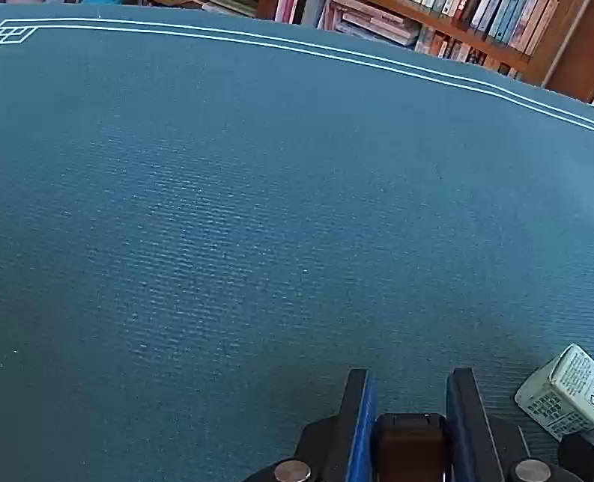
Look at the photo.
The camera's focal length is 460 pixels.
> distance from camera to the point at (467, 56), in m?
approximately 1.021 metres
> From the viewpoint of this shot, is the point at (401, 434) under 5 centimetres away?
no
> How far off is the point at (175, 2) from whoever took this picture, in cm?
approximately 143.5 centimetres
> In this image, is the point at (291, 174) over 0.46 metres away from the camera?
no
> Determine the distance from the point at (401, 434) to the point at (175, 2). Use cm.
approximately 166.8 centimetres
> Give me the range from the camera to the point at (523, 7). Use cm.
approximately 87.2 centimetres
